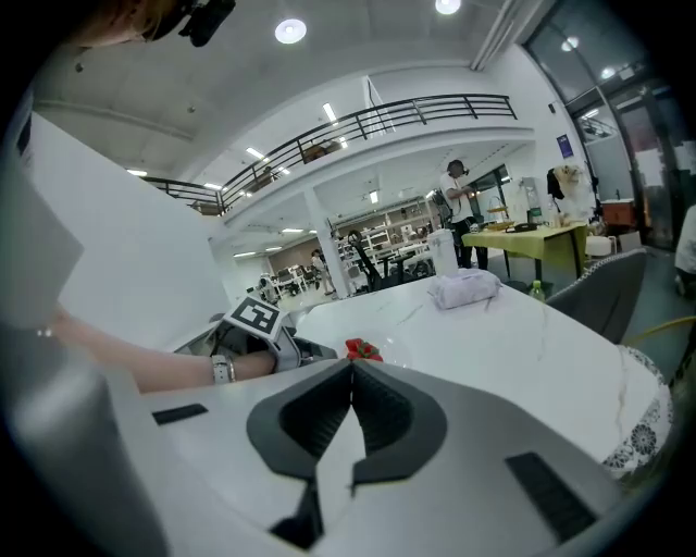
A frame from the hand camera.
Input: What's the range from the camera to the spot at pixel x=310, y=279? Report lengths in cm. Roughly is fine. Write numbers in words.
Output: five hundred ninety-five centimetres
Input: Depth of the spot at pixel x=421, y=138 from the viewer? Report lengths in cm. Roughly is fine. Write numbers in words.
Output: two hundred fifty-six centimetres
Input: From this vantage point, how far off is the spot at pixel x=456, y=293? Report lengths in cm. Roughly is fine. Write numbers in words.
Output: thirty-nine centimetres
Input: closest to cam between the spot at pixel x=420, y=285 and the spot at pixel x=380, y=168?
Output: the spot at pixel x=420, y=285
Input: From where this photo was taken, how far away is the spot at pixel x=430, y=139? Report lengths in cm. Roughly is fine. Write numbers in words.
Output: two hundred fifty-four centimetres
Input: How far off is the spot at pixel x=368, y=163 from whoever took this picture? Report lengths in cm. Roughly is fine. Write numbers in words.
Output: two hundred eighty-seven centimetres
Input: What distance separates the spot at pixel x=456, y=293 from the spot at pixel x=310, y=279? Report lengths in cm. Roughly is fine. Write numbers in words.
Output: five hundred eighty-four centimetres
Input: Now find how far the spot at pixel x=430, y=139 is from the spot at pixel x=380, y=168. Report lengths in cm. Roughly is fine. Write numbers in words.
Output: one hundred twenty-one centimetres
